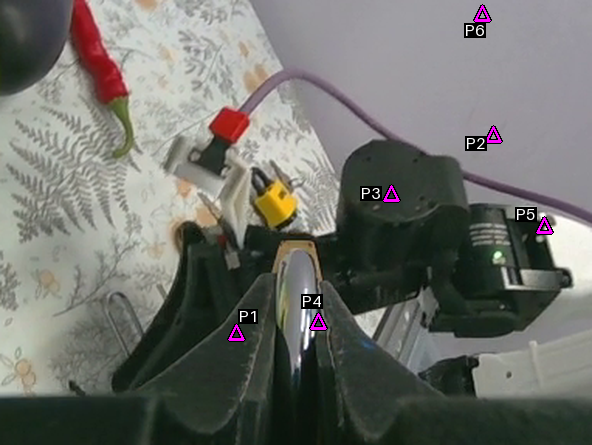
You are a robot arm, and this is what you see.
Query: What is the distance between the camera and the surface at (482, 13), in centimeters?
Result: 76.4
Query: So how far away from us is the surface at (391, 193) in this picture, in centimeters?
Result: 31.8
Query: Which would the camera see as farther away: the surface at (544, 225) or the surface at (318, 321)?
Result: surface at (544, 225)
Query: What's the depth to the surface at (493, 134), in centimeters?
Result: 80.9
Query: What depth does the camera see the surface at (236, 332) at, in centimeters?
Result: 10.4
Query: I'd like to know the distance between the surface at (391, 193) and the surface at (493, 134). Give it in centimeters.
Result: 54.5
